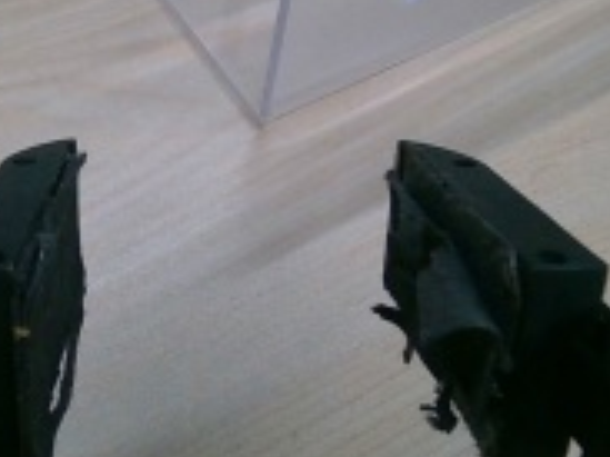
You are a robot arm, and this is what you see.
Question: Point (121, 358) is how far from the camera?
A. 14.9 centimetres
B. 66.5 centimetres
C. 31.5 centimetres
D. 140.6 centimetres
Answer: A.

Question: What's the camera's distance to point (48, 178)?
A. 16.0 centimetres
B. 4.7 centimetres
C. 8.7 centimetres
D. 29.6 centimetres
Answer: C.

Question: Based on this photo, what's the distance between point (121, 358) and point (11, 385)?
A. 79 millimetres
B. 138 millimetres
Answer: A.

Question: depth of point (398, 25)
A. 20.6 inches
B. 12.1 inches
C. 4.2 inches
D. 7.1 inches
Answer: D.

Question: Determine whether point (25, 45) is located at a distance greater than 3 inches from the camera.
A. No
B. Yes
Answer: B.

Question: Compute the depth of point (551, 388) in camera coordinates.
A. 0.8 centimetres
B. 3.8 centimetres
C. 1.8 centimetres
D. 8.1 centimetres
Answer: D.

